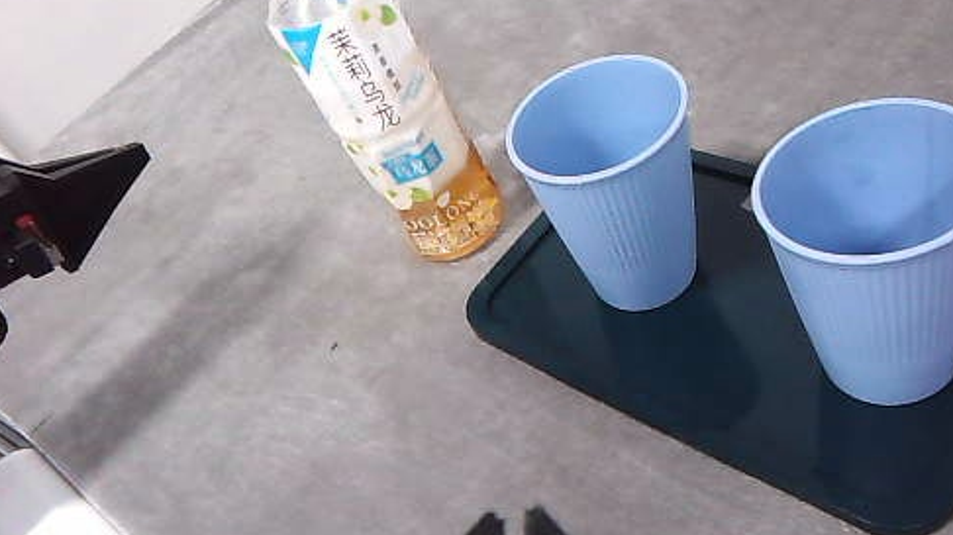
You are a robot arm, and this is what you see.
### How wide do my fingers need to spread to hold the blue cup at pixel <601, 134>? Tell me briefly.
About 2.9 in, judging by the image.

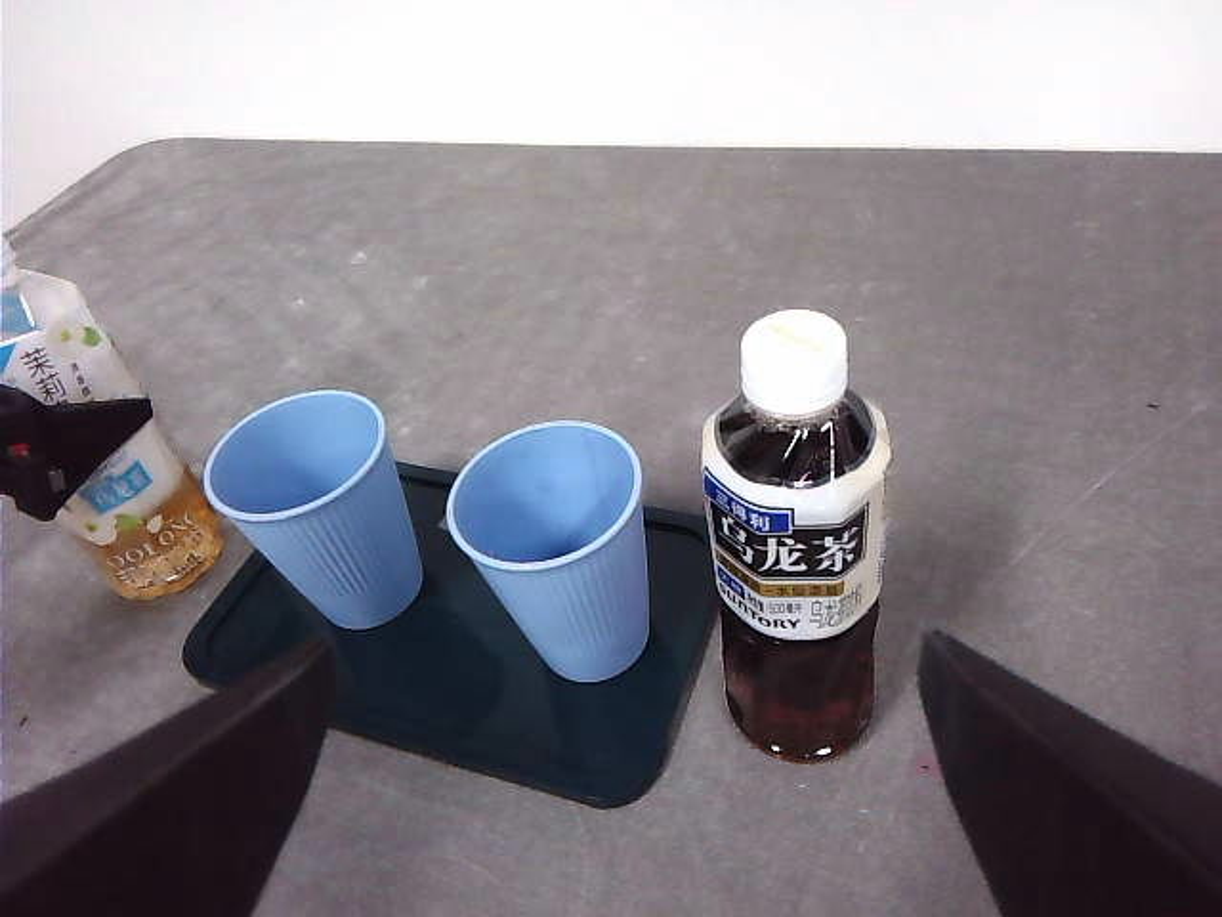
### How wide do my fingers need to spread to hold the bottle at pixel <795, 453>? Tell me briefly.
About 2.2 in, judging by the image.

